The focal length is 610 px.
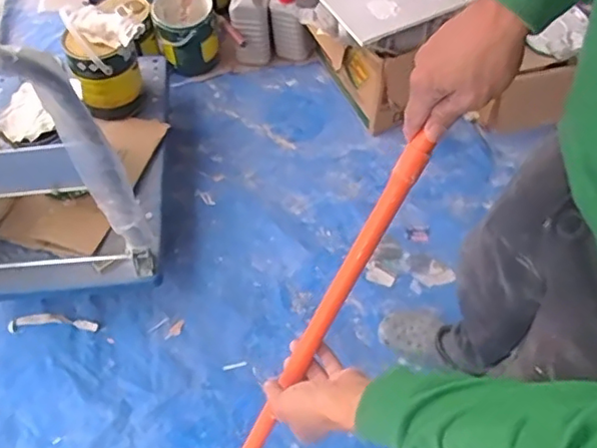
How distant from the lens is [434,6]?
140.0 centimetres

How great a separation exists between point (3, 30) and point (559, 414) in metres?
1.836

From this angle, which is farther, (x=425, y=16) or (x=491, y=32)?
(x=425, y=16)

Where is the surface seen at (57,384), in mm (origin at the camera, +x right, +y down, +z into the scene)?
(-500, 332, 1242)

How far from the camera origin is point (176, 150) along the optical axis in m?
1.532

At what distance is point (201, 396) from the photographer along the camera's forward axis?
1.244 meters

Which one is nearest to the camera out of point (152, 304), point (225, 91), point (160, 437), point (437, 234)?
point (160, 437)

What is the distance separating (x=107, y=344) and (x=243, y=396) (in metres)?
0.316

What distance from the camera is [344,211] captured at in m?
1.433

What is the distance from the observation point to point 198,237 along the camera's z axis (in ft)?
4.712

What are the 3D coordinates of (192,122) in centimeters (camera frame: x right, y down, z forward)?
(-28.4, -27.1, 160.4)

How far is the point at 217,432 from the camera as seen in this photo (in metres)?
1.205

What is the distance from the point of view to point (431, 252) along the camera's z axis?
1464 mm

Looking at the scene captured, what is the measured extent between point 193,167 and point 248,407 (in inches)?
24.09

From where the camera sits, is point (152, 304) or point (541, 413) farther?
point (152, 304)

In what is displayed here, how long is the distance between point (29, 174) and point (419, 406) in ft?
2.478

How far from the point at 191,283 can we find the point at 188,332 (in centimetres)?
11.5

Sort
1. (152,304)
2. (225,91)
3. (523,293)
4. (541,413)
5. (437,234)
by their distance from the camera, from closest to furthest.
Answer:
(541,413) < (523,293) < (152,304) < (437,234) < (225,91)

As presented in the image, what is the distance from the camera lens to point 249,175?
1.531 m

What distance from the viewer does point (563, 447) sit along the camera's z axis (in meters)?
0.370

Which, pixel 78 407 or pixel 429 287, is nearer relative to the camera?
pixel 78 407

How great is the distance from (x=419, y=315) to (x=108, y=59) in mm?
864

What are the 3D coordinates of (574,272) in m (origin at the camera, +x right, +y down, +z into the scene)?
(0.252, 0.044, 0.574)
